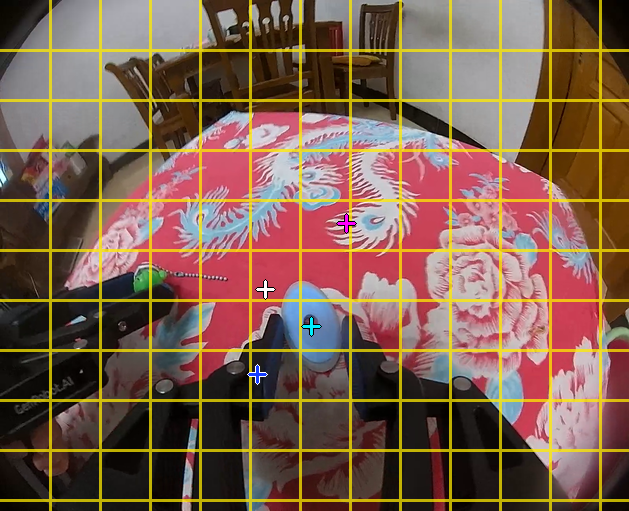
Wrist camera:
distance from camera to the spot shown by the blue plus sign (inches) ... 3.0
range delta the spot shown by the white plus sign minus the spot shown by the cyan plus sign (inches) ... 0.9
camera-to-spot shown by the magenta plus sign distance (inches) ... 7.0
